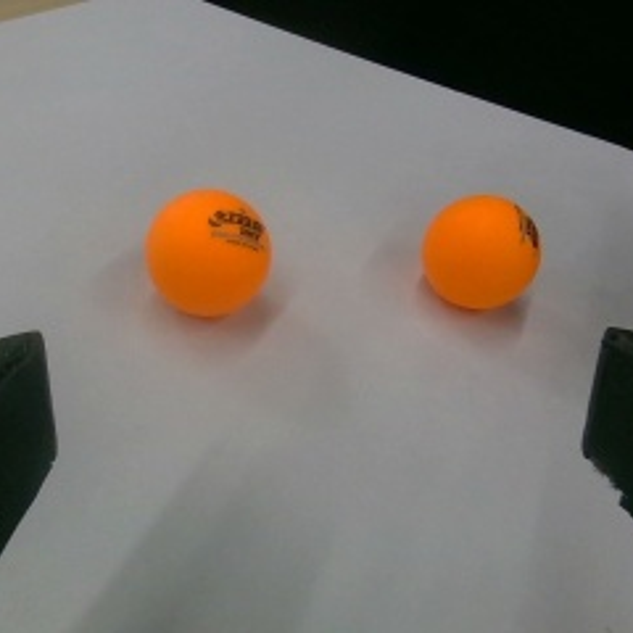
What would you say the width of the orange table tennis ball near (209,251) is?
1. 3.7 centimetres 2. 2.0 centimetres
1
